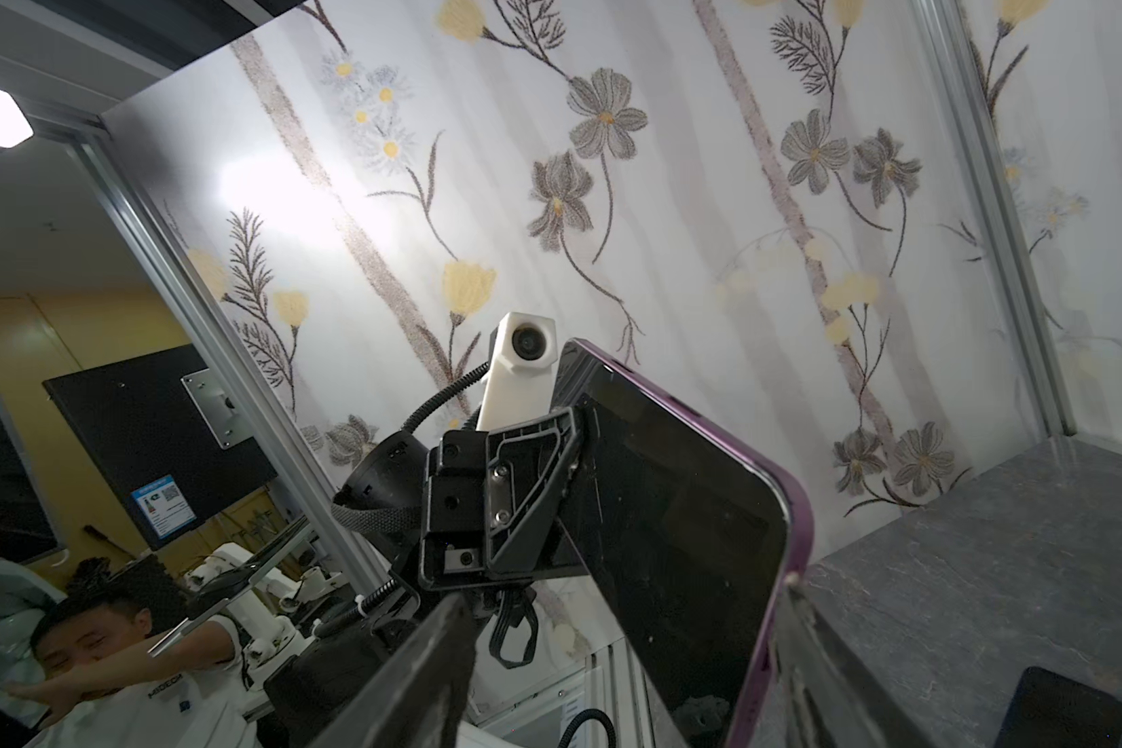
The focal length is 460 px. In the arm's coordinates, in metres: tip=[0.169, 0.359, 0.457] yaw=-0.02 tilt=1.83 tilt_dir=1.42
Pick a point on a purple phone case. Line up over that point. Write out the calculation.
Purple phone case: pixel (801, 523)
Going straight down, the gripper lands: below the image
Offset right in the image ≈ 0.044 m
Offset up in the image ≈ 0.009 m
Image right, in the arm's axes = (cos(yaw), sin(yaw)) = (cos(-0.02), sin(-0.02)) = (1.000, -0.020)
Image up, in the arm's axes = (-sin(yaw), cos(yaw)) = (0.020, 1.000)
Move = offset right * image right + offset up * image up = 0.044 * (1.000, -0.020) + 0.009 * (0.020, 1.000) = (0.044, 0.008) m
Goal = tip + move = (0.169, 0.359) + (0.044, 0.008) = (0.213, 0.367) m
Distance to move = sqrt(0.044^2 + 0.008^2) = 0.045 m
Lined up to begin with (within 0.02 m)? 0.045 >= 0.02, so no
